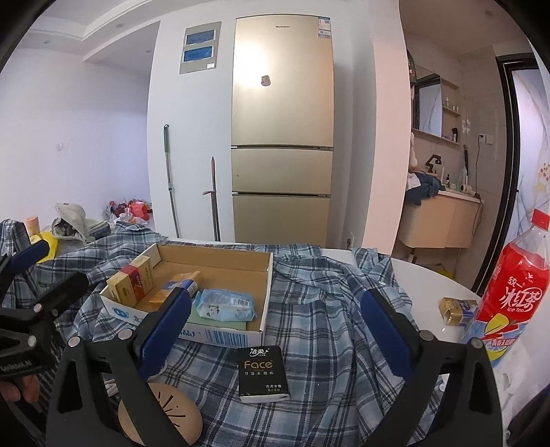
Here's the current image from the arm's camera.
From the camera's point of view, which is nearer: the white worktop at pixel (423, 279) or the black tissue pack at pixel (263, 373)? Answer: black tissue pack
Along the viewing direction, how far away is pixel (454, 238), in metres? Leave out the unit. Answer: 1.13
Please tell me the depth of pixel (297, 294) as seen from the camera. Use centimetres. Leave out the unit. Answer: 32
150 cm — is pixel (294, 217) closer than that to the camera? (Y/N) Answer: Y
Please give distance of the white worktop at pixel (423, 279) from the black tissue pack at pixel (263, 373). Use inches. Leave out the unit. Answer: 14
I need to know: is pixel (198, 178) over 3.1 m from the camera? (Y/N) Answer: N
